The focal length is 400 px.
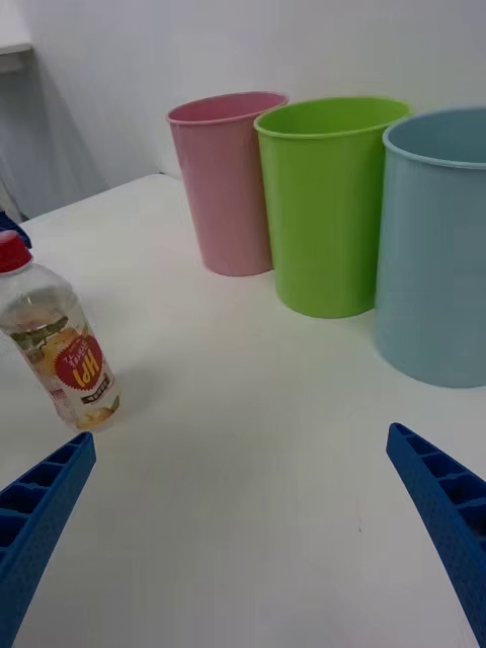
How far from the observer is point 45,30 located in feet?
3.470

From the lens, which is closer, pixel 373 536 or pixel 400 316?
pixel 373 536

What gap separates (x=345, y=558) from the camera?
28.5 cm

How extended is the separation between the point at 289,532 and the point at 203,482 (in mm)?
85

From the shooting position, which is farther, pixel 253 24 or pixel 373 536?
pixel 253 24

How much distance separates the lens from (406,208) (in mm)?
319

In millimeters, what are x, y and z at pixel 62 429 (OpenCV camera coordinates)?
(-185, 108, 415)

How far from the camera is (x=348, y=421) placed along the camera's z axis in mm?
374

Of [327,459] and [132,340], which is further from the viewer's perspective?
[132,340]

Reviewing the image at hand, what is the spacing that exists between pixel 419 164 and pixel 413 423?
0.221 m

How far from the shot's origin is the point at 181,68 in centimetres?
74.6

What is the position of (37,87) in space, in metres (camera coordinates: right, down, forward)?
(-0.637, -0.761, 1.247)

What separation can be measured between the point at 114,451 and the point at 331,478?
0.204 metres

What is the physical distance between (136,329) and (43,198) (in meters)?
1.464

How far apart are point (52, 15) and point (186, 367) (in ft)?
3.495

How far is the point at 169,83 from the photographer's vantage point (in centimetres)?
79.9

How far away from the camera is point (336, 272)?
17.91 inches

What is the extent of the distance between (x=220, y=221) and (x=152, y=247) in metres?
0.209

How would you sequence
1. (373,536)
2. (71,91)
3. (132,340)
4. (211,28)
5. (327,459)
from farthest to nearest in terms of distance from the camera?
(71,91)
(211,28)
(132,340)
(327,459)
(373,536)

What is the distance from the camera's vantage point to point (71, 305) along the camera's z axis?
339mm

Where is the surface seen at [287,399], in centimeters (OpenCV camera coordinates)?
(4.9, 7.3, 40.4)

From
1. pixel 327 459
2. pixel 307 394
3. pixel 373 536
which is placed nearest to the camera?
pixel 373 536

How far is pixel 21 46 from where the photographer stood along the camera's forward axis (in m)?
1.139
